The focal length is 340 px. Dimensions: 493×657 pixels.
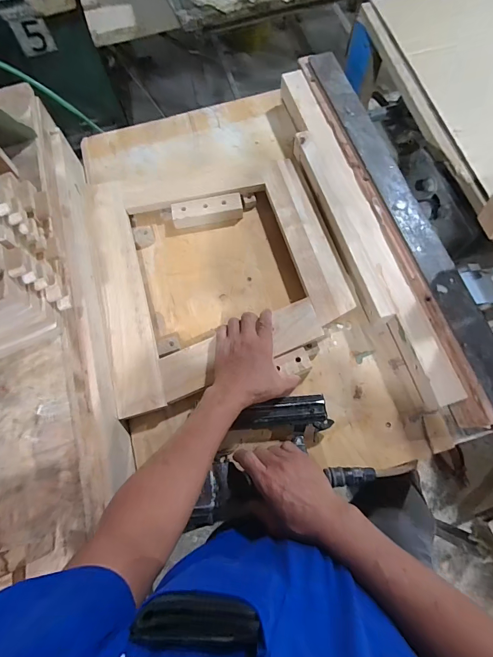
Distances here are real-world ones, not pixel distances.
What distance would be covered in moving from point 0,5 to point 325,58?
1.240 m

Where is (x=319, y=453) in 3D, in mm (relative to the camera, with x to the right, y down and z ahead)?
(117, 199, 546)

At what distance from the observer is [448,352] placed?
0.523 m

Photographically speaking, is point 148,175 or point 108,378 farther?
point 148,175

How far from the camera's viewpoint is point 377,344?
60.2 cm

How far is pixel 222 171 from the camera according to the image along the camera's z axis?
708 mm

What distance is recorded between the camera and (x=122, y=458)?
0.494m

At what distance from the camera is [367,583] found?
1.209 ft

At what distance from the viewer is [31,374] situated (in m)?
0.448

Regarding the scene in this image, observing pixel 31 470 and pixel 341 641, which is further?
pixel 31 470

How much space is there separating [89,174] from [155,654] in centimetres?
80.7

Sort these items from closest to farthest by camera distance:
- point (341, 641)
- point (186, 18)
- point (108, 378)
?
point (341, 641), point (108, 378), point (186, 18)

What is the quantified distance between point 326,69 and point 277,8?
1.339 feet

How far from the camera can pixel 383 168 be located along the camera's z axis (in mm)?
631

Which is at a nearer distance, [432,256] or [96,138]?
[432,256]

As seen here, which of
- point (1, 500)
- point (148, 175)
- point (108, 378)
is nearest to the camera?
point (1, 500)

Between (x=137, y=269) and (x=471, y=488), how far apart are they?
1.425m

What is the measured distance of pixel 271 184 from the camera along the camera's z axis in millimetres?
670

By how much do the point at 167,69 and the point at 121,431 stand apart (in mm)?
2274

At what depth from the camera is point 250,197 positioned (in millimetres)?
686

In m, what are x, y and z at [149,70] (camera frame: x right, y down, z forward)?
(-0.568, -1.504, 2.005)

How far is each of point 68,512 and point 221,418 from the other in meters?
0.201

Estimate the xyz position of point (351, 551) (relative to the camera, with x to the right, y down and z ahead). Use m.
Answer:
(0.117, 0.250, 0.385)
